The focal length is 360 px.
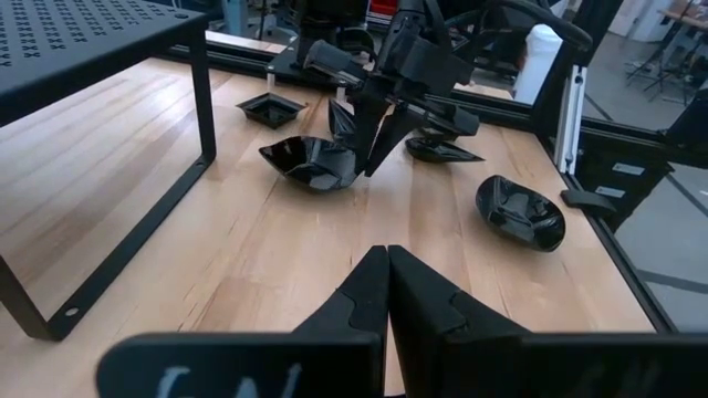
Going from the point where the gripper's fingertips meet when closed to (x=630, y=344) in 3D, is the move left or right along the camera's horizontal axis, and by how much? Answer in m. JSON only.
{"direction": "right", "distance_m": 0.016}

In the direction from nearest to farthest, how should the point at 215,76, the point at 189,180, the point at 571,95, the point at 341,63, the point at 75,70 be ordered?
the point at 75,70, the point at 341,63, the point at 189,180, the point at 571,95, the point at 215,76

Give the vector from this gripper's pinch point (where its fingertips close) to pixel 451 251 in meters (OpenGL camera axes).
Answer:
(0.074, -0.024, -0.207)

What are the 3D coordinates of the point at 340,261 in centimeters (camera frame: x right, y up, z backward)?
(-1.3, -4.7, -28.8)

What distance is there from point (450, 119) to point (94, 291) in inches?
12.69

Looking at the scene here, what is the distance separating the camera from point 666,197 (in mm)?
2167

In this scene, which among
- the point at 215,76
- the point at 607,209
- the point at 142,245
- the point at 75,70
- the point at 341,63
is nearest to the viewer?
the point at 75,70

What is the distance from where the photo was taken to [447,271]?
0.977 feet

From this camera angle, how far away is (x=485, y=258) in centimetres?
31.8

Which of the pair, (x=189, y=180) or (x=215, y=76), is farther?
(x=215, y=76)

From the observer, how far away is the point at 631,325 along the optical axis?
0.930ft

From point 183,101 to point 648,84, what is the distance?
4.875 m

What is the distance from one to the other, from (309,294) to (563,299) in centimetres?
20.9

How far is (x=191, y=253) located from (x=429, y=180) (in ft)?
0.831

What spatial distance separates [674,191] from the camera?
223.8 cm

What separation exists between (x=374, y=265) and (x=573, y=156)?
49.1 cm

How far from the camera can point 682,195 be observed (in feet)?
7.260

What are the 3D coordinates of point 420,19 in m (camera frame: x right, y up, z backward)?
(0.055, 0.156, -0.303)

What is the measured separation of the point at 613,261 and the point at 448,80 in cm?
24.1

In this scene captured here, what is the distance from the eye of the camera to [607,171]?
0.573 metres

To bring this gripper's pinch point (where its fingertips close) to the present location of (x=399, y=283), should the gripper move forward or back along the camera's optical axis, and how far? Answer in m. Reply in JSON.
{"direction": "back", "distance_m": 0.027}

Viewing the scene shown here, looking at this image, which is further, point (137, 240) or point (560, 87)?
point (560, 87)

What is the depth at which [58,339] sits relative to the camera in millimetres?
203

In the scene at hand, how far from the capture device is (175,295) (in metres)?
0.240

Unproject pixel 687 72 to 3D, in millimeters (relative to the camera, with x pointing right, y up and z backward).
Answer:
(3447, 1358, -3700)

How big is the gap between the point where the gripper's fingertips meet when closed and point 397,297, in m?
0.024

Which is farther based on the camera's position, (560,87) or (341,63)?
(560,87)
